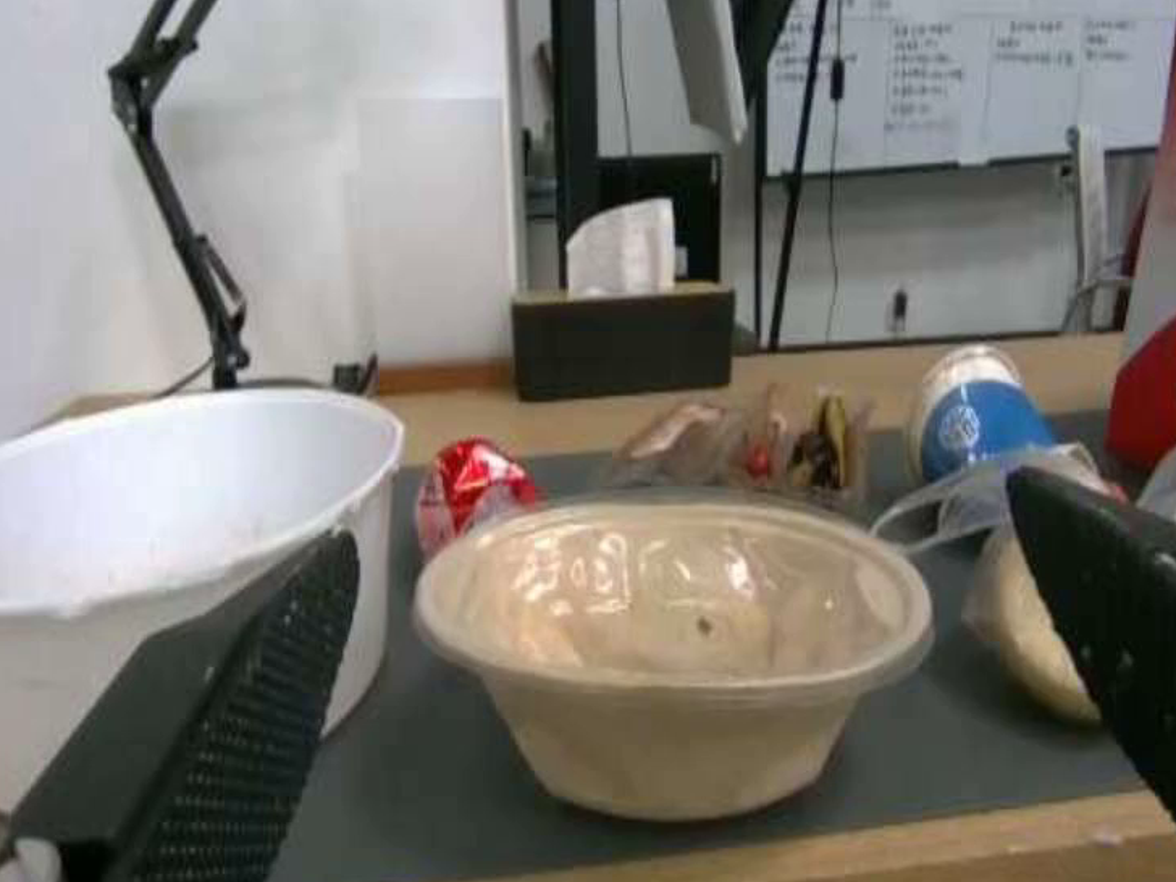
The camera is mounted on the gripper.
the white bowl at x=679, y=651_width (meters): 0.17
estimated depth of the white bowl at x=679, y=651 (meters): 0.37
